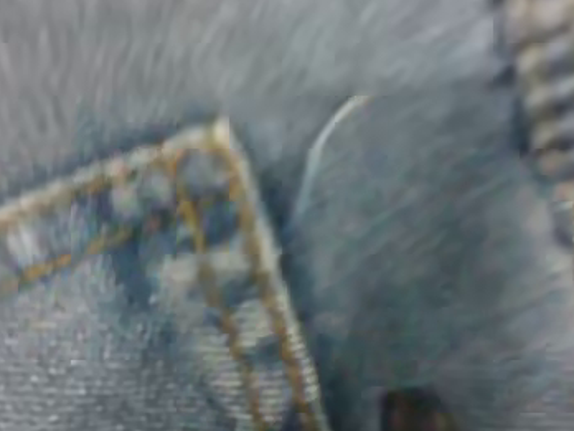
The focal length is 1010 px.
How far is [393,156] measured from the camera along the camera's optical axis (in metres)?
0.124

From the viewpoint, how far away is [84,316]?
0.124 m

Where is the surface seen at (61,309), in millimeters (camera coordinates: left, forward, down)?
(28, 124, 12)

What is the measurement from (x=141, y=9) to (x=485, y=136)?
0.045 metres

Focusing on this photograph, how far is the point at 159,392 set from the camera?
12.4cm

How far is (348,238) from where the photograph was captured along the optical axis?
0.124 meters

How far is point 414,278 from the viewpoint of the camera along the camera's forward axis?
0.402 feet

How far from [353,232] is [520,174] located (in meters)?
0.021

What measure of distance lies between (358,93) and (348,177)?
0.034 ft

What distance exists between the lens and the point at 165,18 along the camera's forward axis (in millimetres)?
124

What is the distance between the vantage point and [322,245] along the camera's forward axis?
4.88 inches

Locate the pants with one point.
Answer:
[86, 80]

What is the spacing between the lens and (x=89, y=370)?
124mm

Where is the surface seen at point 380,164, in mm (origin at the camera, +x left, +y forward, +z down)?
(-11, 124, -6)
